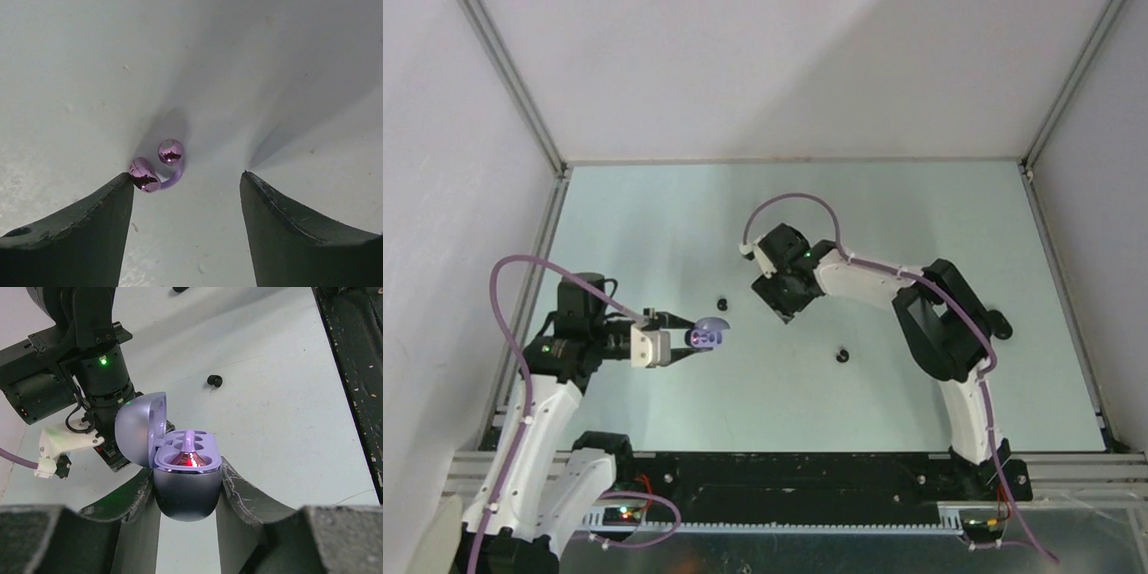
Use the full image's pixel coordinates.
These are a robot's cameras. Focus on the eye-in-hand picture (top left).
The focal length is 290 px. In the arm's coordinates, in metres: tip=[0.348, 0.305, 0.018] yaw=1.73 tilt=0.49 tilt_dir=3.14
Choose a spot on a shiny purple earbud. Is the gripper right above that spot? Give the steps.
Shiny purple earbud: pixel (145, 175)
Going straight down, the gripper lands at: (185, 174)
Error right in the picture: about -0.022 m
Error up in the picture: about 0.003 m
Picture right, in the arm's axes = (cos(yaw), sin(yaw)) = (cos(1.73), sin(1.73)) = (-0.159, 0.987)
Picture up, in the arm's axes = (-sin(yaw), cos(yaw)) = (-0.987, -0.159)
Move = error right * picture right + error up * picture up = -0.022 * (-0.159, 0.987) + 0.003 * (-0.987, -0.159) = (0.001, -0.022) m
New position = tip + move = (0.348, 0.305) + (0.001, -0.022) = (0.349, 0.283) m
Distance to move = sqrt(0.001^2 + (-0.022)^2) = 0.022 m
Lined up (within 0.02 m)? 0.022 >= 0.02, so no
